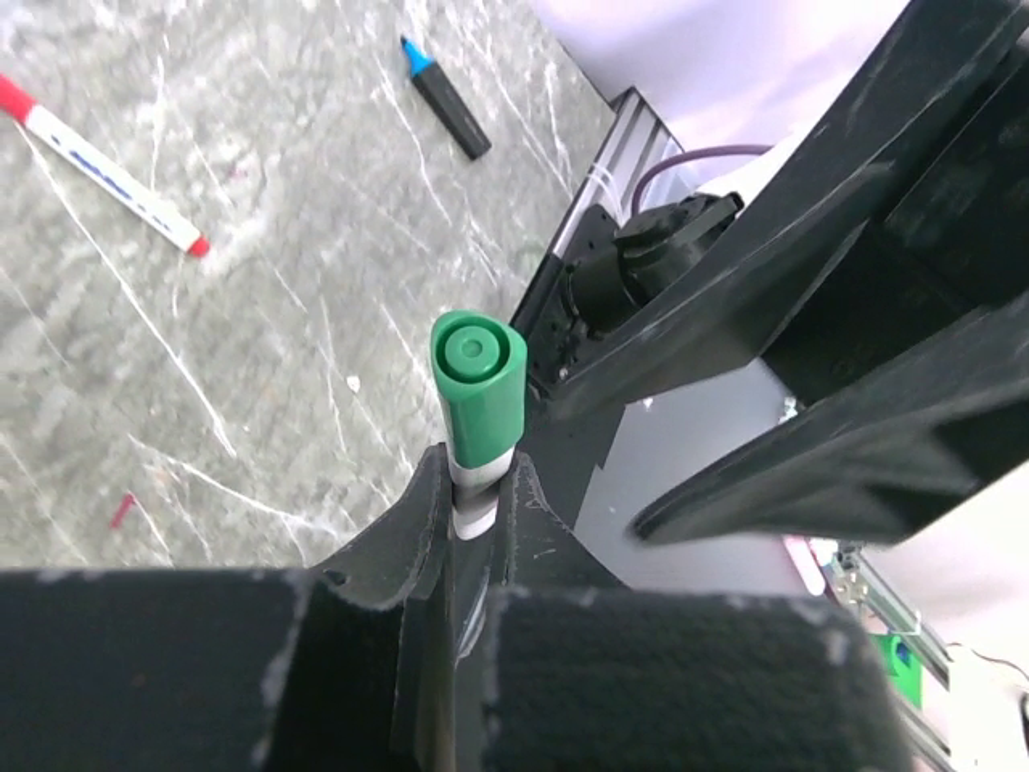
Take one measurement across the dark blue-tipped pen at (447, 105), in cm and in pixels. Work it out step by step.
Real span ≈ 9.8 cm
Endpoints: (402, 38), (480, 154)
Apparent span = sqrt((480 - 402)^2 + (154 - 38)^2) = 140 px
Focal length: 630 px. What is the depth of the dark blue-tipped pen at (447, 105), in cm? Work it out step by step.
Depth = focal length * real span / apparent span = 630 * 9.8 / 140 = 44.1 cm
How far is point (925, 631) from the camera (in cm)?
78.6
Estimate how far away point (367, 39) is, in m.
0.446
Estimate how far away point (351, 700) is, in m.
0.044
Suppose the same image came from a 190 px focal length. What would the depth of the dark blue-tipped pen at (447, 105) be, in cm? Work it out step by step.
Depth = focal length * real span / apparent span = 190 * 9.8 / 140 = 13.3 cm
